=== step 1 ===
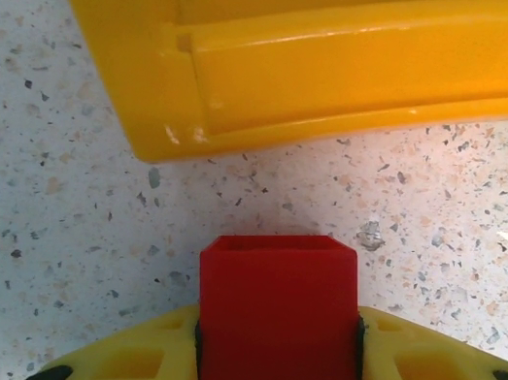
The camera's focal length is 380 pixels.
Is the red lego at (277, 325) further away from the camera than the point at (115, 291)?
No
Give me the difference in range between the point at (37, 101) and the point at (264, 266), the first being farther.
0.028 m
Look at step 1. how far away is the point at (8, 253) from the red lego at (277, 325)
0.076 m
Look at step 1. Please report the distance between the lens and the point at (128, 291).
0.105 m
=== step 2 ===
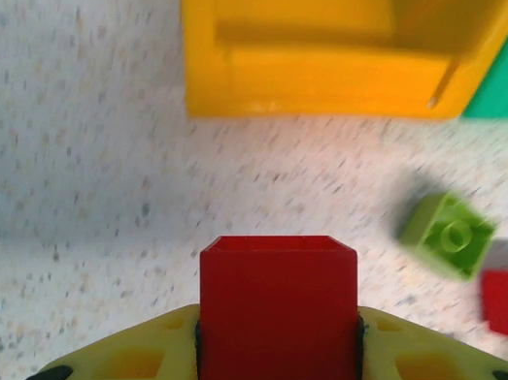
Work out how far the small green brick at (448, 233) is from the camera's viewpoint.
0.176 m
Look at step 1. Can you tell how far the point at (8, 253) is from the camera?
0.103 m
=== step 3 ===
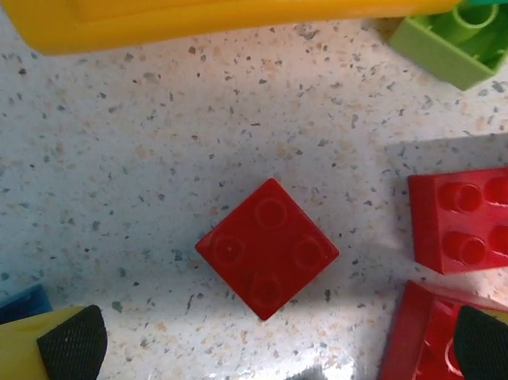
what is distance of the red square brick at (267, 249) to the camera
0.111 m
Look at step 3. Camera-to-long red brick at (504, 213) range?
0.113 m
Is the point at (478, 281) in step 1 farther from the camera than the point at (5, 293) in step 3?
No
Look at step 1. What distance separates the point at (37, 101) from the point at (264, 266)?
0.077 m
